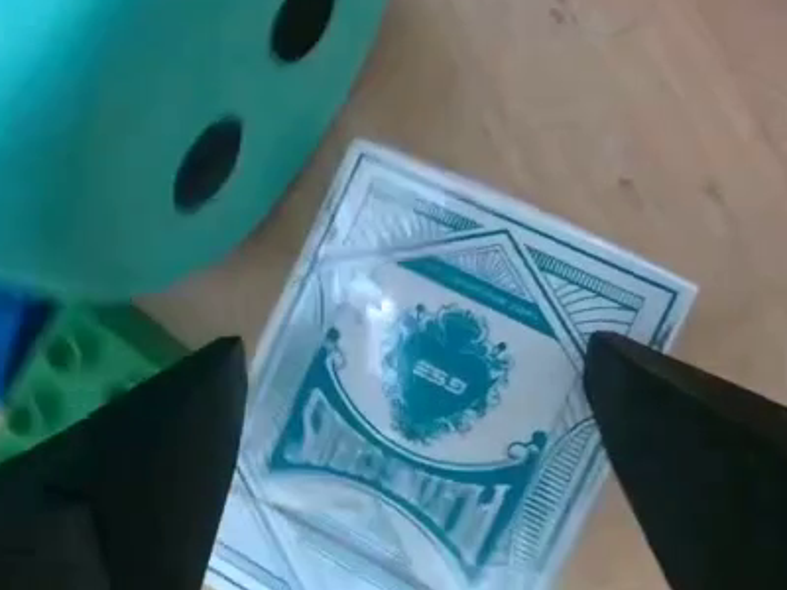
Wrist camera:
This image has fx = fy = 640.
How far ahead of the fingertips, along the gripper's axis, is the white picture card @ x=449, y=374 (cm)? Estimated 1.0 centimeters.
